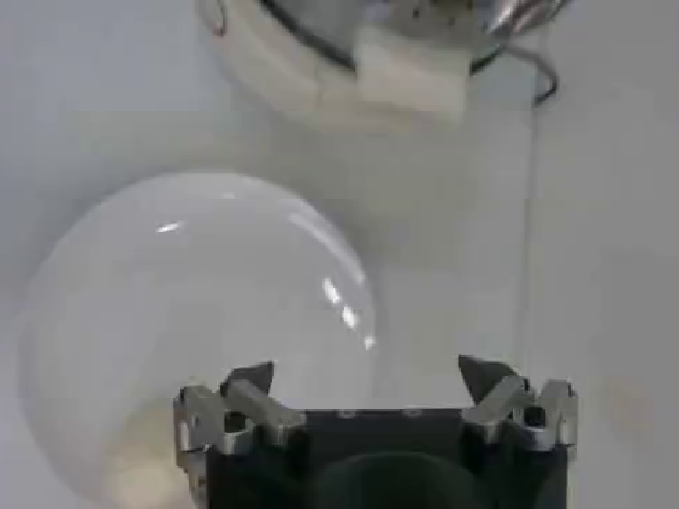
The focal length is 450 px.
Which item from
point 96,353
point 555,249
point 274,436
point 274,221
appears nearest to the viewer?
point 274,436

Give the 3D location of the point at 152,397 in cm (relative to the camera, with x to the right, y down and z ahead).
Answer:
(-16.5, 12.7, 39.9)

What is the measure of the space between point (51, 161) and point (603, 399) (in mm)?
692

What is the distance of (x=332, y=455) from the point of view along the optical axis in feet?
0.382

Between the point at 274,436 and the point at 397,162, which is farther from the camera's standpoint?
the point at 397,162

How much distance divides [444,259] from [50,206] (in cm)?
39.7

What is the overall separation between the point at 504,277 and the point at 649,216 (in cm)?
27.7

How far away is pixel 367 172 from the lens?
495 millimetres

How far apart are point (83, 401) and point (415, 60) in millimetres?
375

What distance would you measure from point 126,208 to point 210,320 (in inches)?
4.84

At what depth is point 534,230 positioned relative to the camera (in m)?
0.571

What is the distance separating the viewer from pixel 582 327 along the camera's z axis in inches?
22.96

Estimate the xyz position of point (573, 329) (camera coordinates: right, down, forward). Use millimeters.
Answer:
(302, 97, 574)

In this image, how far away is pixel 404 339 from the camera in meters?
0.496

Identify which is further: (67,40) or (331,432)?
(67,40)

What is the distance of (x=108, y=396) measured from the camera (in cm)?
38.7

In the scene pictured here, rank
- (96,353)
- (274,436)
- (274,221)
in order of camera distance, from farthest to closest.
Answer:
(274,221) > (96,353) > (274,436)

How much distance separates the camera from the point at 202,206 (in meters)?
0.412

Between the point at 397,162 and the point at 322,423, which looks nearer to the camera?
the point at 322,423

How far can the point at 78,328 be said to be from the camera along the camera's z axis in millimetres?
376

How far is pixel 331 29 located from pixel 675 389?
69.3 cm

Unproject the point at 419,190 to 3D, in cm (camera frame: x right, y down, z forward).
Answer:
(9.2, -7.3, 51.7)

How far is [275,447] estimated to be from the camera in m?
0.120
